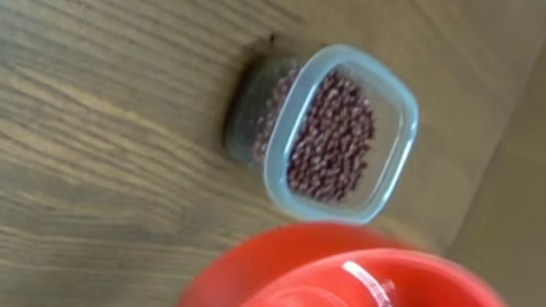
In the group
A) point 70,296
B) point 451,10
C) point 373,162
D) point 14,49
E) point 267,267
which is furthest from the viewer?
point 451,10

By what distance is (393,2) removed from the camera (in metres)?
0.52

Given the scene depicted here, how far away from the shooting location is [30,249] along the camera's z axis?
31.4 centimetres

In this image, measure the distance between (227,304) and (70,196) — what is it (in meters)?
0.26

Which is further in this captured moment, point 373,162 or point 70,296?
point 373,162

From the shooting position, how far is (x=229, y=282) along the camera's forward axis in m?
0.10

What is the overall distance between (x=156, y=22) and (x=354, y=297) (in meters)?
0.26

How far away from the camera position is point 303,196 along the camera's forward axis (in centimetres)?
42.2

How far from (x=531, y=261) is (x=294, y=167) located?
0.46 meters

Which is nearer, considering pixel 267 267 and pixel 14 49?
pixel 267 267

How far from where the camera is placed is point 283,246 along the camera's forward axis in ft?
0.33

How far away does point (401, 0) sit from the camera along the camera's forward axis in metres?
0.53

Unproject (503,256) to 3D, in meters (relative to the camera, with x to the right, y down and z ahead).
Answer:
(0.296, 0.135, 0.749)

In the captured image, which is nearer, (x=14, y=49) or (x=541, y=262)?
(x=14, y=49)

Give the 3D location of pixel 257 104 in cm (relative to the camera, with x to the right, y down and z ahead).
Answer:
(-1.2, -3.4, 38.0)

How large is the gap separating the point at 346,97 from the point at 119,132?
180 mm

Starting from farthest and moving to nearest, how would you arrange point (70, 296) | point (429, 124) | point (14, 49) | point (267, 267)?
point (429, 124) > point (70, 296) > point (14, 49) > point (267, 267)

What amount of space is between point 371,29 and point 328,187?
0.517 ft

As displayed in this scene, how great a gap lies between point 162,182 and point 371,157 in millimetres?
187

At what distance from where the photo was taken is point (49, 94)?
29.4cm

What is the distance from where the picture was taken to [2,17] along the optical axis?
262 millimetres

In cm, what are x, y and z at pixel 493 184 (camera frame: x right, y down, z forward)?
(29.5, 4.3, 78.3)

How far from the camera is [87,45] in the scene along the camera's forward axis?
30.3 centimetres
